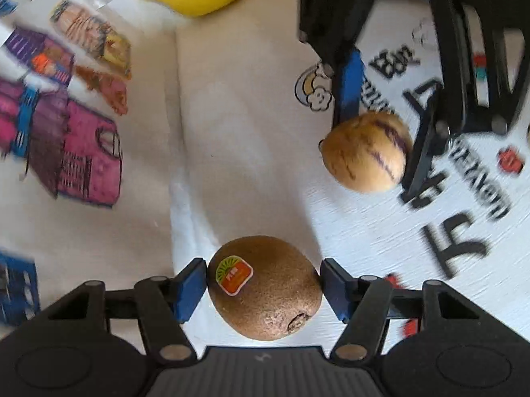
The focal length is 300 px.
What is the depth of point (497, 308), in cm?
11.0
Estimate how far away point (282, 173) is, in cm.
21.5
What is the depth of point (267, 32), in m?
0.299
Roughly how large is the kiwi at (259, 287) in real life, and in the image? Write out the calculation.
Real size ≈ 5.1 cm
Edges: (226, 321), (298, 250)
Apparent size = √((298 − 226)² + (321 − 250)²) = 101 px
